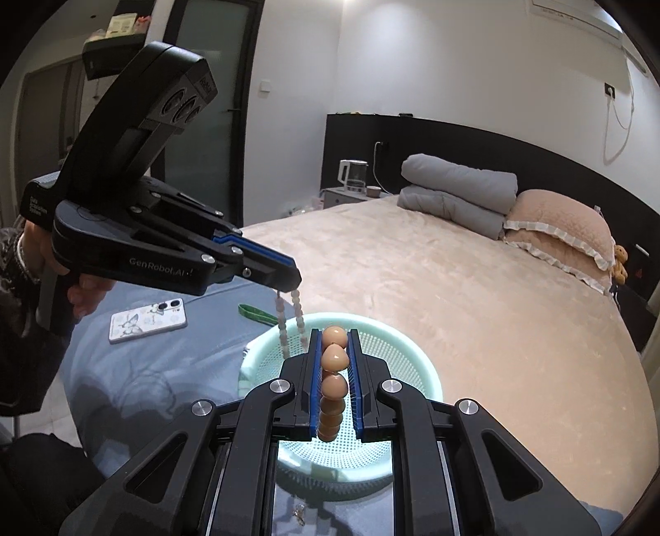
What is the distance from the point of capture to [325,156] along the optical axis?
213.4cm

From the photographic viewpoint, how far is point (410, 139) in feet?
5.13

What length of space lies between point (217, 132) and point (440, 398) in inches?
72.27

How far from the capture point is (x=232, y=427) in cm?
6.3

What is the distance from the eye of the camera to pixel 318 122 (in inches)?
76.85

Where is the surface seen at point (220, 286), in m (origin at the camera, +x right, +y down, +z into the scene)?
(-0.227, 0.025, 0.495)

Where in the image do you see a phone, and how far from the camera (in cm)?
(147, 320), 36.7 cm

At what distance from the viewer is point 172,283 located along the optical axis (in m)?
0.10

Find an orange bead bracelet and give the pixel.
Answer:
[332,388]

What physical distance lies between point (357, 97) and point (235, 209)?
4.510 feet

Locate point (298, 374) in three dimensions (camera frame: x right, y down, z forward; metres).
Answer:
(-0.012, 0.037, 0.088)

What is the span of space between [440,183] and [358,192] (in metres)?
0.69

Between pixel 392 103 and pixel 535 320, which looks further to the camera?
pixel 392 103

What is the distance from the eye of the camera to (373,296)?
513 millimetres

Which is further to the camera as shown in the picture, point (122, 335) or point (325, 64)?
point (325, 64)

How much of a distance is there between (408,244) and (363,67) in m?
1.85

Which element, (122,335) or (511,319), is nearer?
(122,335)

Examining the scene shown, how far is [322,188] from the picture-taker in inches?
89.70

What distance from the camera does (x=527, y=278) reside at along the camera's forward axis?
26.86 inches
